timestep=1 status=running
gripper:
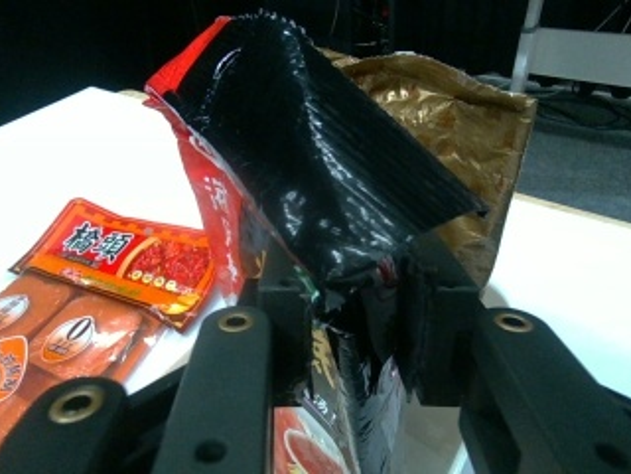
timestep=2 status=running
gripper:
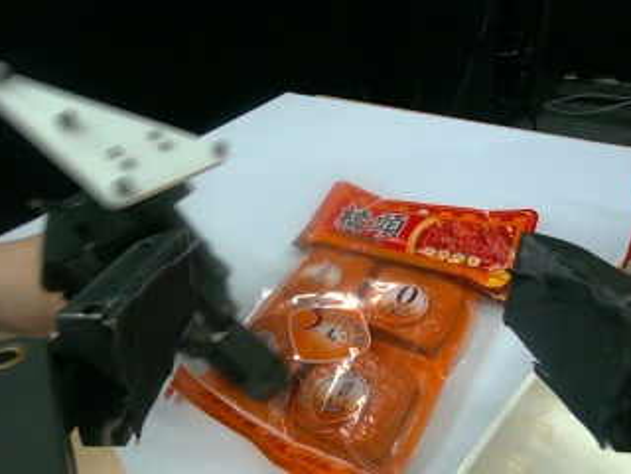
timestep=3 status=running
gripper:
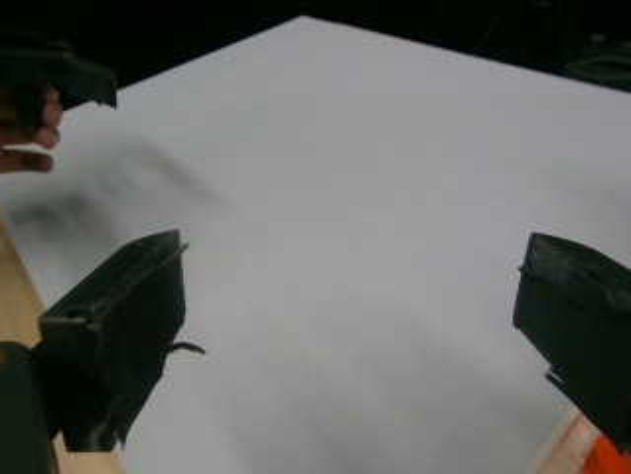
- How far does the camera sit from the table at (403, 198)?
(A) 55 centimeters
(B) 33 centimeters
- B
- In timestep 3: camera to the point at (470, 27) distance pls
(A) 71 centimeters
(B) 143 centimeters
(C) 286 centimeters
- B
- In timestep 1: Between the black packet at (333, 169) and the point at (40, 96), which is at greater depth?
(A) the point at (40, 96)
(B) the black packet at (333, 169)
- A
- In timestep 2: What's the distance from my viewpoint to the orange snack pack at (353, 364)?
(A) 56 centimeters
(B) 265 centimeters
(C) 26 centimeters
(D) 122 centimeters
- C
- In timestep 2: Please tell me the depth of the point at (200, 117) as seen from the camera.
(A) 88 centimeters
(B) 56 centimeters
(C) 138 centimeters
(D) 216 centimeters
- C
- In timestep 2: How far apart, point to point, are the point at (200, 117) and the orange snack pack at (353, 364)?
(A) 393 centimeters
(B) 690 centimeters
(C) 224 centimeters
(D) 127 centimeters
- D
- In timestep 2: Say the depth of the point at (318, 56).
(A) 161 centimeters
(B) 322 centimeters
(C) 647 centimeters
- A
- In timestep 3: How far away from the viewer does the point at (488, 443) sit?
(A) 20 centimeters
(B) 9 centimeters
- A
